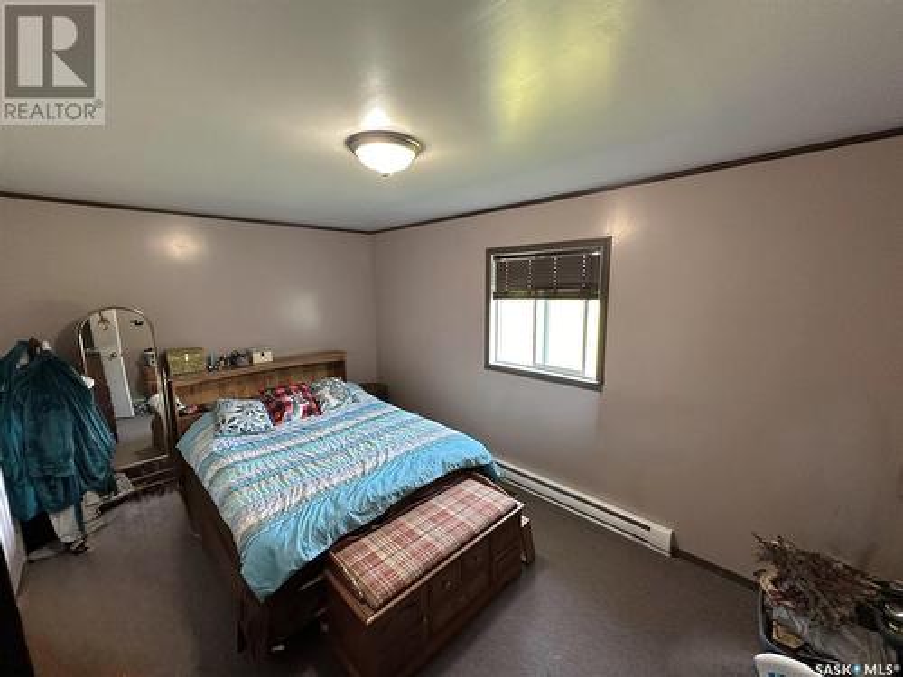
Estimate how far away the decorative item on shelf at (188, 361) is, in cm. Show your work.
Edge pixels: (165, 361), (207, 361)
Actual size ~ 34.7 cm
Size in pixels = 207 - 165 = 42 px
Focal length ~ 350 px
Depth = focal length * actual size / size in pixels = 350 * 34.7 / 42 = 289.2 cm
